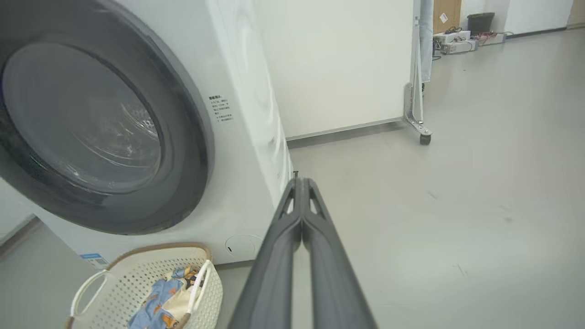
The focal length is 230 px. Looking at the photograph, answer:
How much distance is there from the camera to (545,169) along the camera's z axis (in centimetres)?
67.4

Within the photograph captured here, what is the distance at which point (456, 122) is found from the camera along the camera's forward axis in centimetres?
103.0

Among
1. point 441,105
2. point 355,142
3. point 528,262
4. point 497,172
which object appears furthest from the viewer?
point 441,105

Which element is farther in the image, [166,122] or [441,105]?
[441,105]

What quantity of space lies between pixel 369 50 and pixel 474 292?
2.724 ft

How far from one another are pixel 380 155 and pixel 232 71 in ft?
2.446

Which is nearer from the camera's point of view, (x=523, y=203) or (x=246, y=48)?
(x=246, y=48)

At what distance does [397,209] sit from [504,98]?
3.343 feet

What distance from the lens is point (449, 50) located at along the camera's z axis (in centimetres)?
211.7

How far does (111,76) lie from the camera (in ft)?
1.221

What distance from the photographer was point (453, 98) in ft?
4.080

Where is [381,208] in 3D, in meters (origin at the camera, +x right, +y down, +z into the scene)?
(0.272, 0.144, 0.689)

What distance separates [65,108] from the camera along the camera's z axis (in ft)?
1.346

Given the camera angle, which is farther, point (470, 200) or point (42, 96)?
point (470, 200)

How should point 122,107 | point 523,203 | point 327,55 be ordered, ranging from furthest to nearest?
point 327,55, point 523,203, point 122,107

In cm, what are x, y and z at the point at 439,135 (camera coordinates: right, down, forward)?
(63.3, -10.9, 96.1)

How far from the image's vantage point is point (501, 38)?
2.123m

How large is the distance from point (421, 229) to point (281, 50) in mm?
770

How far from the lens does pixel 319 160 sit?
39.16 inches

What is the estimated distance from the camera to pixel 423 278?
492 mm

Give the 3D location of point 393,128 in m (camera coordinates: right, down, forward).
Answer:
(0.495, -0.162, 1.102)

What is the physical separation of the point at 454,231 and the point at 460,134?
1.820ft

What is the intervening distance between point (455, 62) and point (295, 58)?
5.567ft
